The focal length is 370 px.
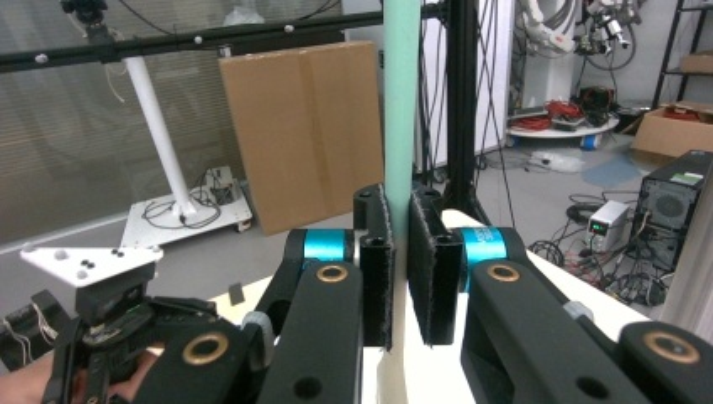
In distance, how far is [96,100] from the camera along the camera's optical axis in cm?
197.2

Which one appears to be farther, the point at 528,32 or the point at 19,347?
the point at 528,32

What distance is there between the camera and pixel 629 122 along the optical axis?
274.5 centimetres

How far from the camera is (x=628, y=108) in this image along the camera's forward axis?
9.439 ft

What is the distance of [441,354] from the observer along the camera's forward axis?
419 millimetres

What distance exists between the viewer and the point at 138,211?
7.087 feet

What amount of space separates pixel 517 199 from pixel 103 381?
7.227 feet

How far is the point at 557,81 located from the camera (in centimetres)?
283.8

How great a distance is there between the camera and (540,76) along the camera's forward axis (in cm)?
284.5

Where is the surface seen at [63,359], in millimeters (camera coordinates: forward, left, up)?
(247, 199, -107)

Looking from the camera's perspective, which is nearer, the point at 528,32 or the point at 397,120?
the point at 397,120

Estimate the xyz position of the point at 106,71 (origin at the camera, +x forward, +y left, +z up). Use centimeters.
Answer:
(191.7, 131.9, 68.7)

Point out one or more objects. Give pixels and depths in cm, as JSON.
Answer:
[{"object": "handle", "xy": [401, 110], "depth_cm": 8.8}]

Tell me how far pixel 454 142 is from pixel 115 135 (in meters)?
1.89

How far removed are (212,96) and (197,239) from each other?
0.87 m

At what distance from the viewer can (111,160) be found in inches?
83.04

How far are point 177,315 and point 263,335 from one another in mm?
285

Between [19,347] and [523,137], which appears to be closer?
[19,347]
